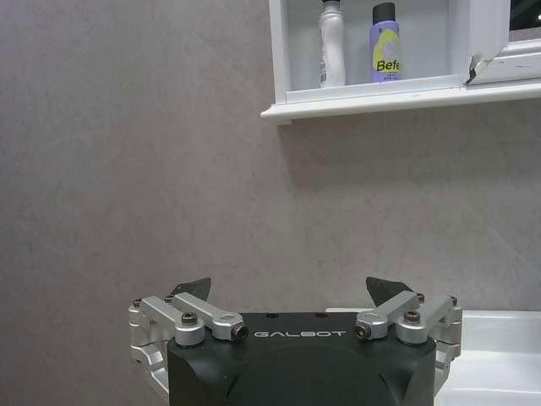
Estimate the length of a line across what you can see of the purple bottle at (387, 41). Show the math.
True span: about 4.3 cm
Opposite edges: (370, 42), (399, 41)
Span in pixels = sqrt((399 - 370)^2 + (42 - 41)^2) = 29 px
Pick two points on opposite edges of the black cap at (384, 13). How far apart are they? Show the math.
True span: about 3.3 cm
Opposite edges: (373, 13), (395, 13)
Span in pixels = 395 - 373 = 22 px
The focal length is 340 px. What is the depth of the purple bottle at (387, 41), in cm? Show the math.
Depth = focal length * true span / span in pixels = 340 * 4.3 / 29 = 50.4 cm
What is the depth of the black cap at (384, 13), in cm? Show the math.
Depth = focal length * true span / span in pixels = 340 * 3.3 / 22 = 51.0 cm
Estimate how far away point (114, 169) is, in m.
0.726
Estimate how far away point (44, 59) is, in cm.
71.5
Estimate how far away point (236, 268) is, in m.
0.709
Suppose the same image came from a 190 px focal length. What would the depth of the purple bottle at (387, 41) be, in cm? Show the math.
Depth = focal length * true span / span in pixels = 190 * 4.3 / 29 = 28.2 cm
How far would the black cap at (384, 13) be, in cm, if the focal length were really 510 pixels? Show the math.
Depth = focal length * true span / span in pixels = 510 * 3.3 / 22 = 76.5 cm
